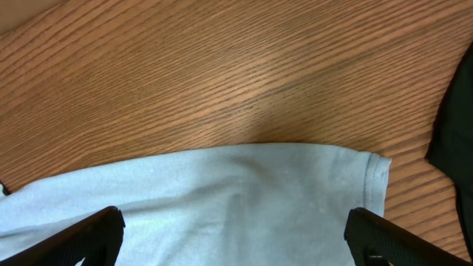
approach-axis distance from fingertips to the dark cloth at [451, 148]: 99mm
the dark cloth L/R of the fingertips: right
hand lateral shift for the fabric at [240, 204]: right by 5mm
